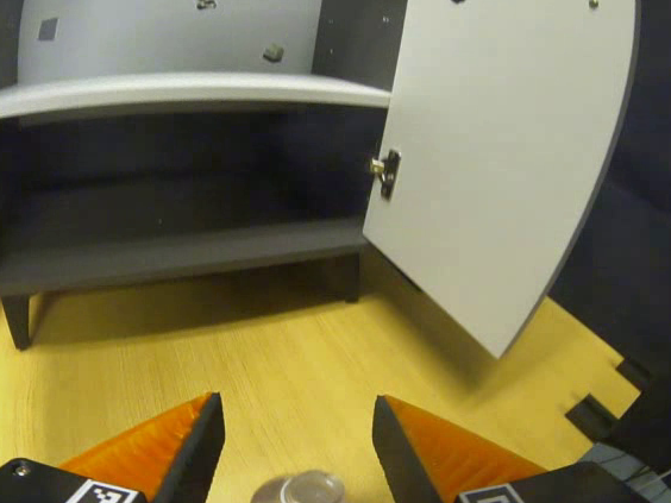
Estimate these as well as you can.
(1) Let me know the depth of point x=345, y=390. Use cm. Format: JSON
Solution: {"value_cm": 36}
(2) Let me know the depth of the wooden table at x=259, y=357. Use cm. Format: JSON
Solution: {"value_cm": 38}
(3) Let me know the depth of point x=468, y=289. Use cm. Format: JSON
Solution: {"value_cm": 30}
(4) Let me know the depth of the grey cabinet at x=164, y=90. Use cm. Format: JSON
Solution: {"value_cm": 26}
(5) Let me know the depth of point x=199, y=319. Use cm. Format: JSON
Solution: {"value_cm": 41}
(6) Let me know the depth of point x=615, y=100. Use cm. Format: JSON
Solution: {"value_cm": 17}
